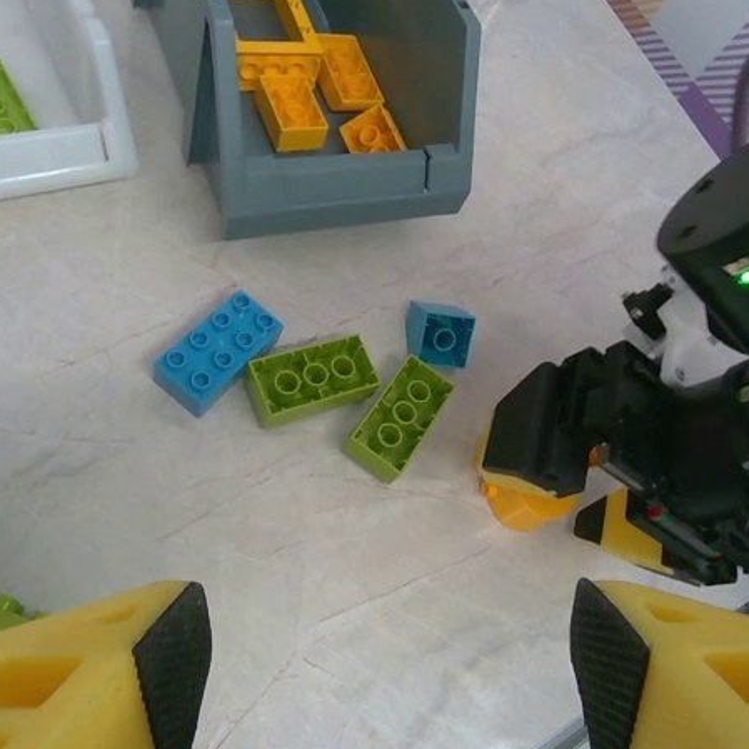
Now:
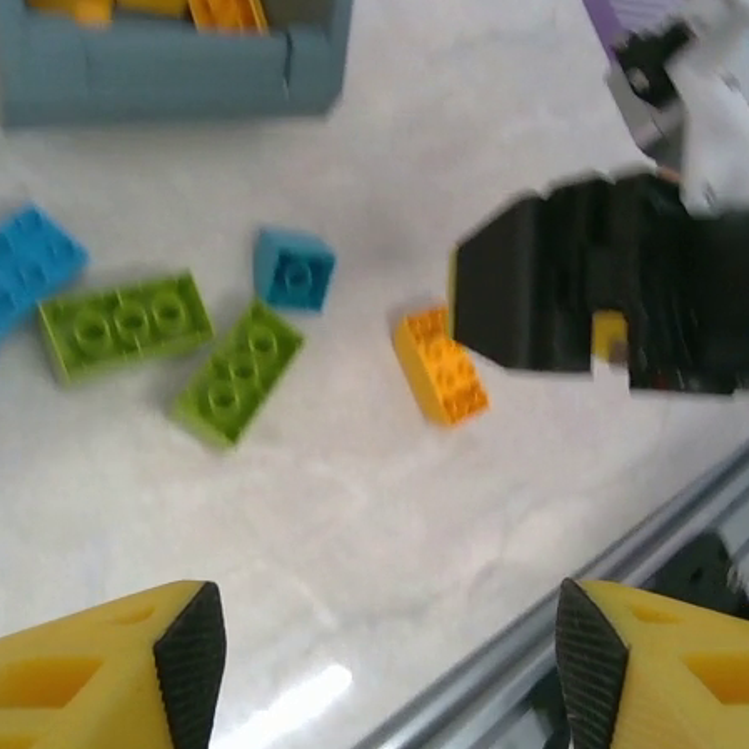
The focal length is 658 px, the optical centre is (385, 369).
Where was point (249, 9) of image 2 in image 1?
[392, 138]
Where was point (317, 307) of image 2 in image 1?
[461, 363]
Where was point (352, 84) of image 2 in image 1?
[477, 187]
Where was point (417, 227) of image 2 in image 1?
[543, 297]
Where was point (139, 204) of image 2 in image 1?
[316, 290]
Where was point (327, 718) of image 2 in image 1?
[495, 726]
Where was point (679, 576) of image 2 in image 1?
out of view
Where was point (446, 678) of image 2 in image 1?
hidden
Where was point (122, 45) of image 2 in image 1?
[307, 171]
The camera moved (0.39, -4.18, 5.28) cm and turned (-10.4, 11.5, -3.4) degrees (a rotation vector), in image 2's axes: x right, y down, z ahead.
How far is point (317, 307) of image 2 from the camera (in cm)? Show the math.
In image 1: (461, 363)
Lens distortion: small
Without the rotation = (461, 363) rotated by (10.4, -11.5, 3.4) degrees = (332, 243)
Shift in y = 243 - 307 = -64 px
Pixels from centre = 243 - 369 = -126 px
Depth = (focal length × move down - pixels from centre × move ahead) / shift = (658 × (-4.18) - (-126) × 5.28) / (-64) = (-2750.44 - (-665.28)) / (-64) = -2085.16 / (-64) = 32.6 cm
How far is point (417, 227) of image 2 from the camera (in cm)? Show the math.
In image 1: (543, 297)
Lens distortion: small
Without the rotation = (543, 297) rotated by (10.4, -11.5, 3.4) degrees = (418, 182)
Shift in y = 182 - 227 = -45 px
Pixels from centre = 182 - 369 = -187 px
Depth = (focal length × move down - pixels from centre × move ahead) / shift = (658 × (-4.18) - (-187) × 5.28) / (-45) = (-2750.44 - (-987.36)) / (-45) = -1763.08 / (-45) = 39.2 cm
